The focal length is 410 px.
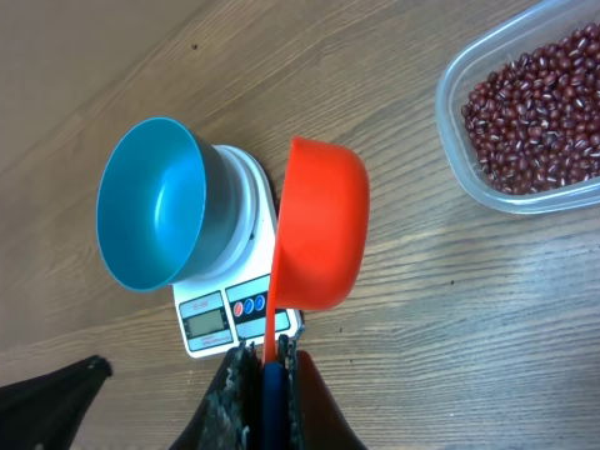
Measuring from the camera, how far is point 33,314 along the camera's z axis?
2.228 ft

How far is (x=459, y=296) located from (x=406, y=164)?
11.7cm

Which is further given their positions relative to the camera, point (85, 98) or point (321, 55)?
point (85, 98)

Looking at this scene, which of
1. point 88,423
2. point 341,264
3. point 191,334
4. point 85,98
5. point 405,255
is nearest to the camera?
point 341,264

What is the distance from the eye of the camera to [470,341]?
1.020 ft

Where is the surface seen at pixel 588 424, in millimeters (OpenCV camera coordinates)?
(185, 129, 268)

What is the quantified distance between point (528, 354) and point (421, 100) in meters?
0.21

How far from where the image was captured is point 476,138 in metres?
0.28

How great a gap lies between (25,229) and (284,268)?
79.5cm

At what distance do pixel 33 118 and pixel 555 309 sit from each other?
2.585ft

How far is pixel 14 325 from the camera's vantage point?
28.15 inches

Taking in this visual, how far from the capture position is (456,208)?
1.074 feet

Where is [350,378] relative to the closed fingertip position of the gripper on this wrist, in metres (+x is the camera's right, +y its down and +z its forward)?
(0.049, 0.100, 0.263)

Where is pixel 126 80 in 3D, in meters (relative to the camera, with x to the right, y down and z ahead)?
(-0.264, -0.220, 0.603)

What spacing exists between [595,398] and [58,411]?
34.2cm

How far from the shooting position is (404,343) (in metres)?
0.34

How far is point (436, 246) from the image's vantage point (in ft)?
1.09

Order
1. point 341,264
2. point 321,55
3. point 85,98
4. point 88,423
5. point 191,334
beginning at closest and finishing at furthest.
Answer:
1. point 341,264
2. point 321,55
3. point 191,334
4. point 88,423
5. point 85,98

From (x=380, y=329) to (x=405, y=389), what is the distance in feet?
0.17

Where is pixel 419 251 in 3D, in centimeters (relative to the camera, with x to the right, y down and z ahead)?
(9.8, 2.2, 33.9)

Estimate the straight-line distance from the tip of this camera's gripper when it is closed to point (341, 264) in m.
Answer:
0.04

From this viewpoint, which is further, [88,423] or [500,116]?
[88,423]

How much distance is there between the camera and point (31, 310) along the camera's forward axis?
2.243 feet

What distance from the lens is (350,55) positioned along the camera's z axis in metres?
0.40

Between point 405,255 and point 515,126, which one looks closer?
point 515,126

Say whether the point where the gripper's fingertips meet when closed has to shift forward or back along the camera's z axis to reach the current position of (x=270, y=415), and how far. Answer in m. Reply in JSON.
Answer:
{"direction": "back", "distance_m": 0.022}

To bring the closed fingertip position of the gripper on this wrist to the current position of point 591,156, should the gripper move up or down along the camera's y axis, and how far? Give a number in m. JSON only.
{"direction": "up", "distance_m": 0.075}
